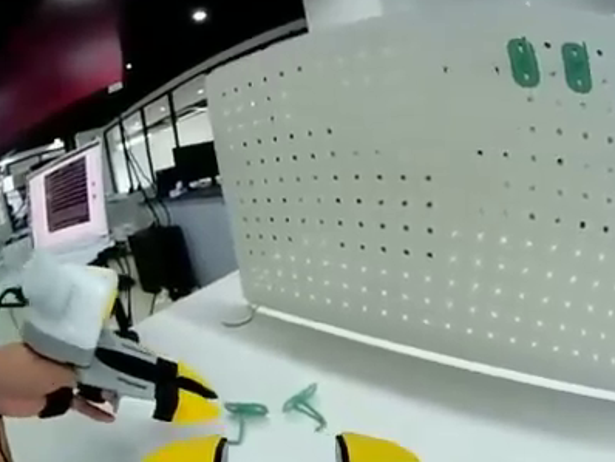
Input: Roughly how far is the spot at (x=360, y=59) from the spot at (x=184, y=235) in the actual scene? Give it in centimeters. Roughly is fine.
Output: 240
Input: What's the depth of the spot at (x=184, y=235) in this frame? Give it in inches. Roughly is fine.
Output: 97
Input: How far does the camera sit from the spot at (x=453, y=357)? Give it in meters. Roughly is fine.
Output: 0.32
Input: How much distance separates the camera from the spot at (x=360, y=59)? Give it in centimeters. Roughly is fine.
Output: 30
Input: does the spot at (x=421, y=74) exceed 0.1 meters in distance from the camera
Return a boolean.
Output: true
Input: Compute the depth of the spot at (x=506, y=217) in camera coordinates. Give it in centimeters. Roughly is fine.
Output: 26
